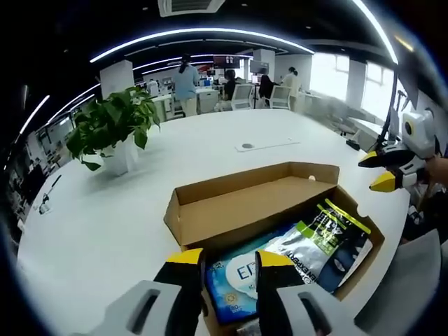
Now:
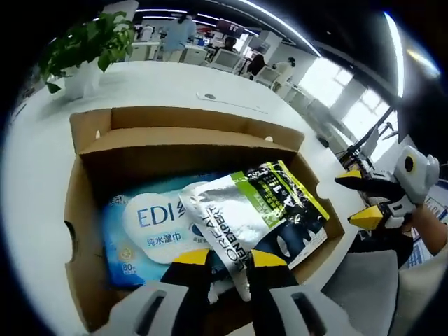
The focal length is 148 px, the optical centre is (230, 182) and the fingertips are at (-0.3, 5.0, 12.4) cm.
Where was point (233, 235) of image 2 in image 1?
[306, 267]
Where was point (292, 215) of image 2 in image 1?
[342, 240]
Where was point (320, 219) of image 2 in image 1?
[364, 235]
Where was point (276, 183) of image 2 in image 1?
[327, 219]
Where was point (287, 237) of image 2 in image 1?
[341, 258]
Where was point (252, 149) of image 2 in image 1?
[305, 201]
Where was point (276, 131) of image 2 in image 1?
[316, 170]
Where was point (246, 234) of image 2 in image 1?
[314, 264]
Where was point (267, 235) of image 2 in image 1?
[327, 261]
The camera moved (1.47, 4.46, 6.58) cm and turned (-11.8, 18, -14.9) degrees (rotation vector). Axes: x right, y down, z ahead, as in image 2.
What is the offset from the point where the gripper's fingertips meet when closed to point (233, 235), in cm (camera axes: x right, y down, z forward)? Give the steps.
Match in image 1: (306, 267)
Lens distortion: too large to triangulate
Depth ≈ 12.6 cm
Right of the camera ≈ 0.2 cm
Down from the camera ≈ 4.7 cm
From the fingertips = (right, down, depth) − fingertips = (0.2, 4.7, 12.6) − (-0.3, 5.0, 12.4) = (0.5, -0.3, 0.2) cm
Between the fingers? yes
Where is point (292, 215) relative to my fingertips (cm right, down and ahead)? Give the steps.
Match in image 1: (342, 240)
Lens distortion: too large to triangulate
Depth ≈ 16.0 cm
Right of the camera ≈ 7.3 cm
Down from the camera ≈ 3.8 cm
From the fingertips = (right, down, depth) − fingertips = (7.3, 3.8, 16.0) − (-0.3, 5.0, 12.4) = (7.6, -1.2, 3.6) cm
Between the fingers? no
